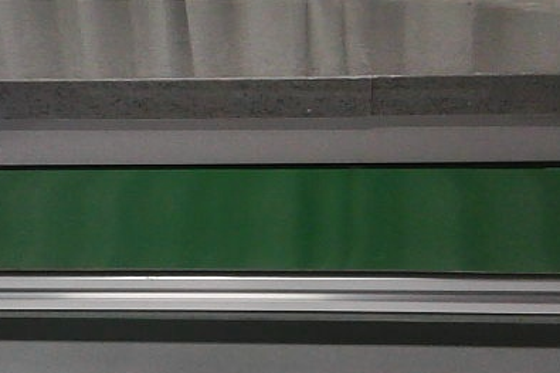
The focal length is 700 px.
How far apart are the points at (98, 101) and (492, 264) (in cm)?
43.0
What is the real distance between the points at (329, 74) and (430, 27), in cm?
69.6
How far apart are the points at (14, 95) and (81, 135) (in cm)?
7.1
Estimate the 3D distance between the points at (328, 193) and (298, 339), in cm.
9.7
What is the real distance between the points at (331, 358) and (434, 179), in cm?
14.5
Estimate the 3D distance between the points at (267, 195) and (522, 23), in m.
1.00
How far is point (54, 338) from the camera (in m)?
0.43
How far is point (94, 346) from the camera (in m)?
0.42
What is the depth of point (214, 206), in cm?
43.5
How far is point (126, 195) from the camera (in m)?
0.45
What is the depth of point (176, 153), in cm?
69.7
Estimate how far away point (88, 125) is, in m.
0.69
